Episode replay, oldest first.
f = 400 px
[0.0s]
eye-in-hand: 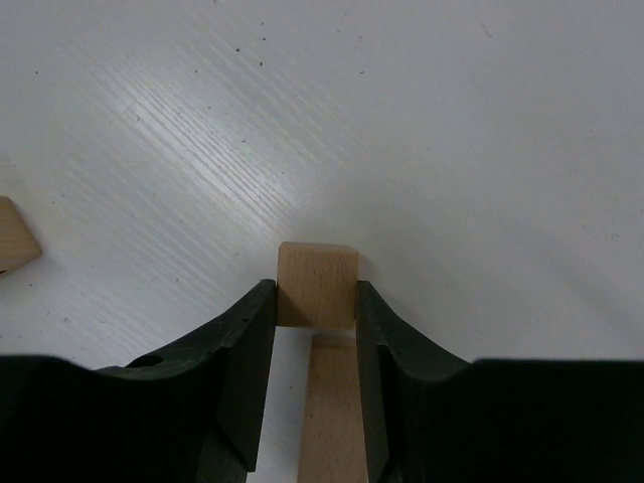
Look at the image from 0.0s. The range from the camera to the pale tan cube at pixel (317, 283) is 144 mm.
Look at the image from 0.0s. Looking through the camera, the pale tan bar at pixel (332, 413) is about 164 mm away.
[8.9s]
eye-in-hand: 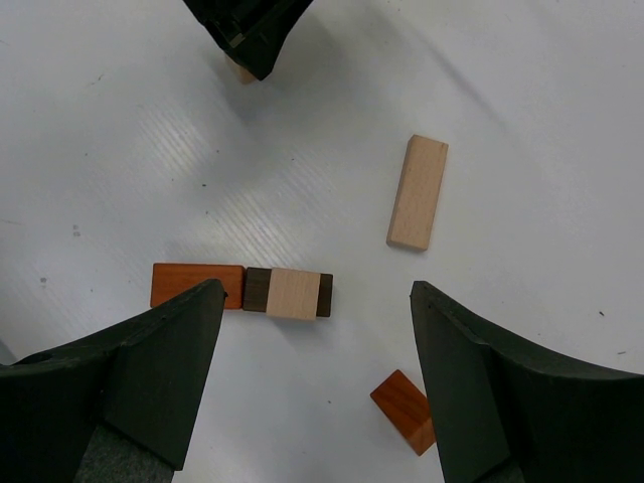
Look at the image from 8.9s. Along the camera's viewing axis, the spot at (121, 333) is 92 mm out.
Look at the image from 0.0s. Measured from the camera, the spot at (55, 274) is 170 mm away.
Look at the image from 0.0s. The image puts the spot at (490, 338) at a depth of 182 mm.
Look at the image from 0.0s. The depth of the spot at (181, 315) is 174 mm.
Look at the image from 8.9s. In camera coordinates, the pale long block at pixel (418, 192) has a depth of 306 mm.
